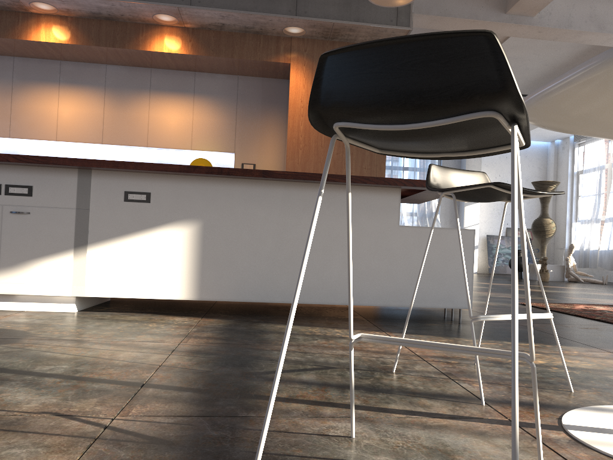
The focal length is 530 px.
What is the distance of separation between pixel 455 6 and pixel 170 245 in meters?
4.90

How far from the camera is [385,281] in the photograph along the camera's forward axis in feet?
11.7

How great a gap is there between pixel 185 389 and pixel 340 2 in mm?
4532

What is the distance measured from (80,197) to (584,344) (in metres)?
3.16

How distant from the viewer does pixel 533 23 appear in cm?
656

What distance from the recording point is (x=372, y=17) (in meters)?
5.24

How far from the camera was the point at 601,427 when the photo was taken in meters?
1.48

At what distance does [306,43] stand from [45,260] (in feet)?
11.7

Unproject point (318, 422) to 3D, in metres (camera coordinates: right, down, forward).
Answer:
(-0.03, 0.49, 1.44)

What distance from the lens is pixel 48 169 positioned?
3322 millimetres

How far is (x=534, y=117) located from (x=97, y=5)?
4.87 metres

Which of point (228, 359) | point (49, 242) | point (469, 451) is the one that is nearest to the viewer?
point (469, 451)

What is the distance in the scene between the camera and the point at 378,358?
2.35 meters

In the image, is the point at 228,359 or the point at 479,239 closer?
the point at 228,359

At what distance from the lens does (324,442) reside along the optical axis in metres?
1.29

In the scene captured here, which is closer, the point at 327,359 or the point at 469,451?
the point at 469,451

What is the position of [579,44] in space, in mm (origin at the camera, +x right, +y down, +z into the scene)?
(4044, -3178, 8557)

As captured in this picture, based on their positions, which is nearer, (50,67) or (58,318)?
(58,318)

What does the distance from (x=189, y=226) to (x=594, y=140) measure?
43.6 feet

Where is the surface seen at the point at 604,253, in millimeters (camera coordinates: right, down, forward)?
(6721, 294, 12915)

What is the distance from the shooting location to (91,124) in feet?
19.4

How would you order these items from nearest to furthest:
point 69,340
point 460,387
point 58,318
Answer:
point 460,387, point 69,340, point 58,318

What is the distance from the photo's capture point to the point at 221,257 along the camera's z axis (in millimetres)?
3448
